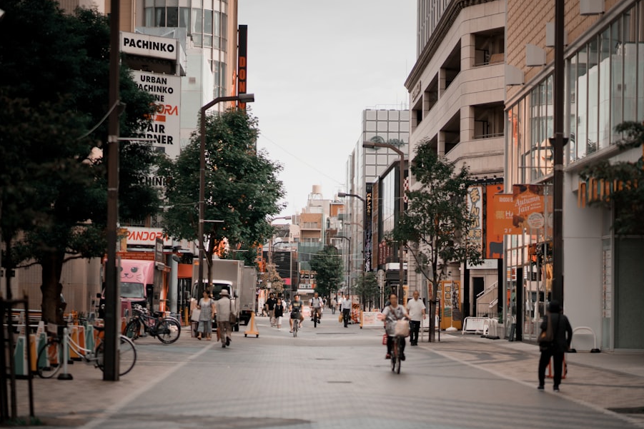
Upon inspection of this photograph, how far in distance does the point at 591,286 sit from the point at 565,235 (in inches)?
69.2

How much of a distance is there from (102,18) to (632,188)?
1918cm

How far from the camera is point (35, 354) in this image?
19.9m

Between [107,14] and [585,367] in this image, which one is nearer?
[585,367]

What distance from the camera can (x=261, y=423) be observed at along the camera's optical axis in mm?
13550

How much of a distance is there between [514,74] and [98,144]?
22.8 meters

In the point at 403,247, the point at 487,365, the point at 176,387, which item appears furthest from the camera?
the point at 403,247

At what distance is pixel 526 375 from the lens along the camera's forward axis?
22.9 m

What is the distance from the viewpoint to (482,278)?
210ft

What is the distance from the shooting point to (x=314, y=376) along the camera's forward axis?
2160 centimetres

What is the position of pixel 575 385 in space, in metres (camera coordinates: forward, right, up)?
(20.12, 4.68, -3.16)

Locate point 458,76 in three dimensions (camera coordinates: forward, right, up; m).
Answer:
(62.19, 7.75, 7.88)

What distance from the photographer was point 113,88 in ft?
66.6

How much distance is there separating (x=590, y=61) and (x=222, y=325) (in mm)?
13762

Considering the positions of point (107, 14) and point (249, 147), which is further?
point (249, 147)

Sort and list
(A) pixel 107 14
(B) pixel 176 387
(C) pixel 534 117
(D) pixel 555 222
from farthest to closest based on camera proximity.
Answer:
(C) pixel 534 117 → (A) pixel 107 14 → (D) pixel 555 222 → (B) pixel 176 387

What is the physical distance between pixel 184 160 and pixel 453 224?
55.4 ft

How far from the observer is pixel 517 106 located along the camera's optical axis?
137ft

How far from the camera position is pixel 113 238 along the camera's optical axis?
2016 cm

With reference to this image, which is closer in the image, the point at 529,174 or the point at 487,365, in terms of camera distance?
the point at 487,365

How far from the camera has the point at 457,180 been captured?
1626 inches

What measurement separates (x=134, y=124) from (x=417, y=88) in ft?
164

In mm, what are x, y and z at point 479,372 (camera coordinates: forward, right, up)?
(23383, 3381, -3397)
